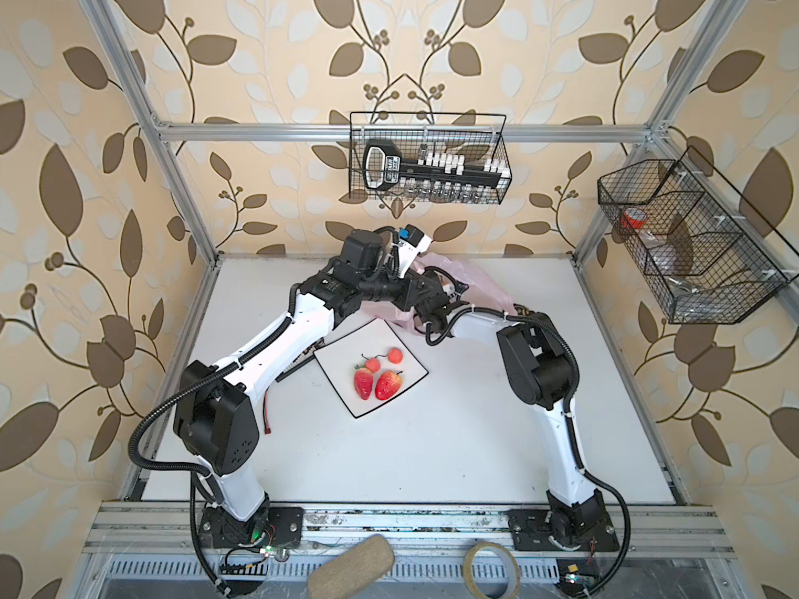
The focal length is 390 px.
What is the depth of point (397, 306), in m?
0.707
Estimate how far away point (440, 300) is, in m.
0.864
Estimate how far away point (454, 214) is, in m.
1.145
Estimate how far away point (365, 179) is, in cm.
89.0
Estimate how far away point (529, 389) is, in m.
0.593
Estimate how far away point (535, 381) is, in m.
0.594
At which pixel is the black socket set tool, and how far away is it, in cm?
(384, 167), 85.9 cm
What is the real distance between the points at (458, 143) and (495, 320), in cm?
48.9
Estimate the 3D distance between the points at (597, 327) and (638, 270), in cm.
32.4
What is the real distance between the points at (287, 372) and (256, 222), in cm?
48.7
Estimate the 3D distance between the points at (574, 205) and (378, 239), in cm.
77.1
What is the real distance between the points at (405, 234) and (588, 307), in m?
0.719
